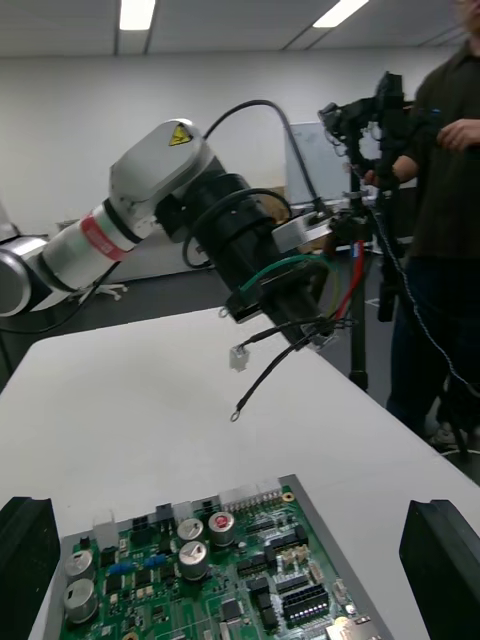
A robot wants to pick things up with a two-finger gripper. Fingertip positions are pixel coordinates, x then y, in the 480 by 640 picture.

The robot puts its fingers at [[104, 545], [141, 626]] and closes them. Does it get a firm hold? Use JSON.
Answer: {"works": false, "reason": "misses"}

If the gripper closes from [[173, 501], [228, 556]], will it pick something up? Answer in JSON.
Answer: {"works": true}

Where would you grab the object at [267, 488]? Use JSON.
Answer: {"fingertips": [[164, 496], [255, 546]]}

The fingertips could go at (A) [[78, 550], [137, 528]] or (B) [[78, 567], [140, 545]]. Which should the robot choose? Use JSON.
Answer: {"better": "A", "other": "slips"}

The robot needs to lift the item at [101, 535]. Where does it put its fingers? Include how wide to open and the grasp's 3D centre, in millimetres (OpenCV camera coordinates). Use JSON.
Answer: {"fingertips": [[101, 560], [124, 518]], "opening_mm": 36, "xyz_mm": [-87, 158, 282]}

